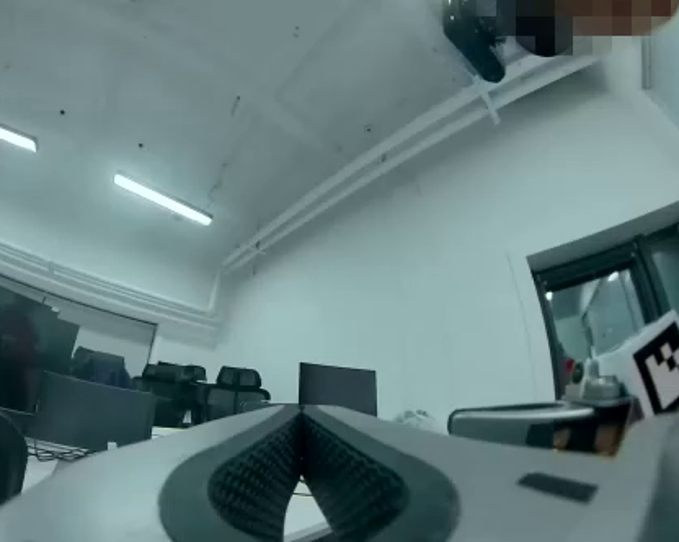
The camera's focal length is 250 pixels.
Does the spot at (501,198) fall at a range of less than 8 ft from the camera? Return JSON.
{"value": true}
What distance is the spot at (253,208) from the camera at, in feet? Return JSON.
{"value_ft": 10.2}
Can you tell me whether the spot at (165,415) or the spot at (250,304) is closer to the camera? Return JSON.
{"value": "spot at (165,415)"}
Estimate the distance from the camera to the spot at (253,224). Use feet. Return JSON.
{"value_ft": 11.0}
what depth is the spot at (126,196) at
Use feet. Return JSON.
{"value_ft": 8.5}
